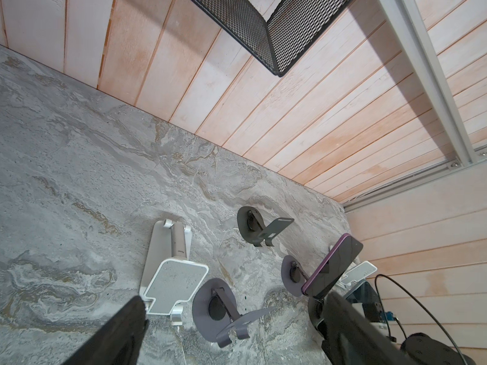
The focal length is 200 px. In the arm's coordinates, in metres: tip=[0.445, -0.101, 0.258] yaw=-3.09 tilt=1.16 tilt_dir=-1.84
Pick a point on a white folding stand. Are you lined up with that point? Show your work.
White folding stand: at (172, 278)
Going straight down, the gripper lands at: (117, 325)
Error right in the picture ~ 0.039 m
Error up in the picture ~ 0.047 m
Picture right, in the arm's axes = (cos(yaw), sin(yaw)) = (cos(-3.09), sin(-3.09)) = (-0.999, -0.052)
Picture up, in the arm's axes = (-sin(yaw), cos(yaw)) = (0.052, -0.999)
Move = error right * picture right + error up * picture up = 0.039 * (-0.999, -0.052) + 0.047 * (0.052, -0.999) = (-0.037, -0.049) m
Goal = tip + move = (0.445, -0.101) + (-0.037, -0.049) = (0.408, -0.150) m
Length of the move = sqrt((-0.037)**2 + (-0.049)**2) = 0.061 m
Lined up (within 0.02 m)? 0.061 >= 0.02, so no
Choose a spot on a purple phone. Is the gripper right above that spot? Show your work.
Purple phone: at (343, 254)
Going straight down, the gripper lands at: (117, 325)
Error right in the picture ~ 0.360 m
Error up in the picture ~ 0.115 m
Picture right, in the arm's axes = (cos(yaw), sin(yaw)) = (cos(-3.09), sin(-3.09)) = (-0.999, -0.052)
Picture up, in the arm's axes = (-sin(yaw), cos(yaw)) = (0.052, -0.999)
Move = error right * picture right + error up * picture up = 0.360 * (-0.999, -0.052) + 0.115 * (0.052, -0.999) = (-0.354, -0.134) m
Goal = tip + move = (0.445, -0.101) + (-0.354, -0.134) = (0.091, -0.235) m
Length of the move = sqrt((-0.354)**2 + (-0.134)**2) = 0.379 m
Lined up (within 0.02 m)? 0.379 >= 0.02, so no
